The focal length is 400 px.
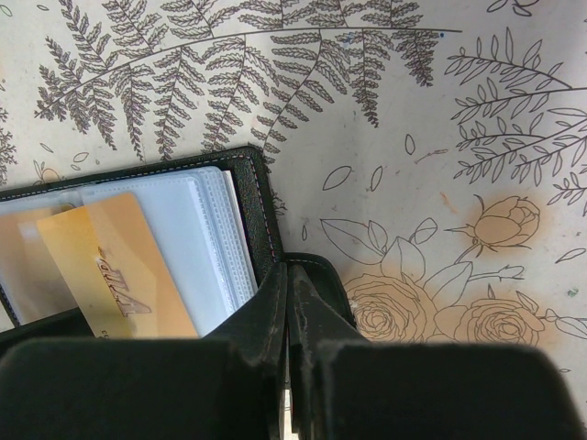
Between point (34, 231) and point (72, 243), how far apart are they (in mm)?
26

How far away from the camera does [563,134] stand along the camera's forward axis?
4.45 inches

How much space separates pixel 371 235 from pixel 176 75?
8.9 cm

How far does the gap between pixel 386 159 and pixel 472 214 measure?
0.033m

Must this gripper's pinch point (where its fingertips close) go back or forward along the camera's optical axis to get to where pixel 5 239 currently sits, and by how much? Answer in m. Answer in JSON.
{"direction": "forward", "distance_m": 0.034}

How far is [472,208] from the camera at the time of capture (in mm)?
127

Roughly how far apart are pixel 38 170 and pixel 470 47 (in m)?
0.178

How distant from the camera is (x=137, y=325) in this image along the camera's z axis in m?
0.171

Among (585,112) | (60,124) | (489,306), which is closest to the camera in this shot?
(585,112)

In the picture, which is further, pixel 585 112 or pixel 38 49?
pixel 38 49

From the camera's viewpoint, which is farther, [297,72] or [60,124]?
[60,124]

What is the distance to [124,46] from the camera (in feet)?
0.471

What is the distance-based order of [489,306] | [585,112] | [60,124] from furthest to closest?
[60,124] → [489,306] → [585,112]

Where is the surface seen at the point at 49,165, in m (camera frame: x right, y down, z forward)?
(-0.107, -0.024, 0.173)

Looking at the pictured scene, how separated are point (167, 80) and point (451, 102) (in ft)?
0.318

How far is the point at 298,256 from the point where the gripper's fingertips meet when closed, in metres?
0.007

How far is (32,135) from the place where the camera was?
170 mm

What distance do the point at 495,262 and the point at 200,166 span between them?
10.7 cm

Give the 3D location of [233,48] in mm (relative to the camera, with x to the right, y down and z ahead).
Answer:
(-20, -57, 132)

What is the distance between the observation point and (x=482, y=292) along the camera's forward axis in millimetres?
135

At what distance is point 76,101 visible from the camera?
0.516 feet

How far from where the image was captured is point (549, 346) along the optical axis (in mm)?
135

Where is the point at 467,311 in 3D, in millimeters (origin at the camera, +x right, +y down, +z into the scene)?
(61, 32, 139)

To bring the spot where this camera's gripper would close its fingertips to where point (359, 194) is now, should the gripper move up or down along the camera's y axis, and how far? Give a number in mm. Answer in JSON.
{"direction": "up", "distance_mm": 29}

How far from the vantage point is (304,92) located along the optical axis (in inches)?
5.13

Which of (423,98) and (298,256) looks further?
(298,256)

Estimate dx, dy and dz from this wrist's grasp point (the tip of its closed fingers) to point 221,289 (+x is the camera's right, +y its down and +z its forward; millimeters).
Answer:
(-26, 7, 3)
